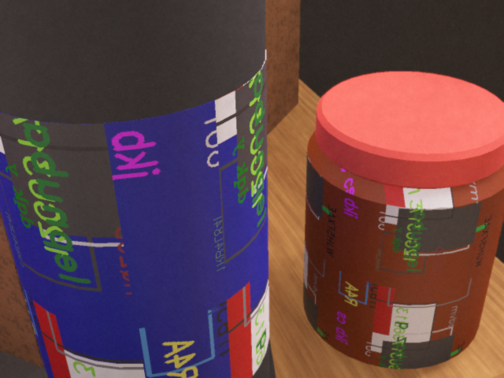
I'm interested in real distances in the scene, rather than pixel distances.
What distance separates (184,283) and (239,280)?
0.022 meters

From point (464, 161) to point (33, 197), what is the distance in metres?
0.146

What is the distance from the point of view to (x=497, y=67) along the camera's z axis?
0.658m

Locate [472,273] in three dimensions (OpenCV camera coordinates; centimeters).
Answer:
(8.9, 3.4, 26.4)

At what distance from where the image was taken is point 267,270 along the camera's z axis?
234mm

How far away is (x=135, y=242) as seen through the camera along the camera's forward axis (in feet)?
0.593

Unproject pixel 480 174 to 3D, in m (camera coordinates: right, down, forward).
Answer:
(0.084, -0.005, 0.240)

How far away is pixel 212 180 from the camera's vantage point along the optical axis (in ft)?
0.594

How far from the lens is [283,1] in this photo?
0.449 metres

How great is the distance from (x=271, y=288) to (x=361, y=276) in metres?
0.084

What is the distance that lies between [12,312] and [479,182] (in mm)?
200

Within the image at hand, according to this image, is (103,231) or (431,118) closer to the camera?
(103,231)

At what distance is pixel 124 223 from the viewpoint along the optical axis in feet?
0.580

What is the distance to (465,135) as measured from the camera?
0.798ft

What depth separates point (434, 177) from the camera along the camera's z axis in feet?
0.773

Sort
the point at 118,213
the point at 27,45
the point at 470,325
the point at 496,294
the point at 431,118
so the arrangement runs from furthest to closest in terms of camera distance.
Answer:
1. the point at 496,294
2. the point at 470,325
3. the point at 431,118
4. the point at 118,213
5. the point at 27,45

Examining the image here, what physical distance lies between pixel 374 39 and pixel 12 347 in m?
0.690

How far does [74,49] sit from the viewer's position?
0.150 m

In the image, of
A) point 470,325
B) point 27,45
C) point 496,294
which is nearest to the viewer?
point 27,45

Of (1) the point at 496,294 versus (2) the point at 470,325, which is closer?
(2) the point at 470,325

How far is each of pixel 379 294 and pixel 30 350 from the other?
0.156m

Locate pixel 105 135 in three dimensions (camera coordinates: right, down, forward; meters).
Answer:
(-0.036, -0.013, 0.162)

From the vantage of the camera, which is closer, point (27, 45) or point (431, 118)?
point (27, 45)
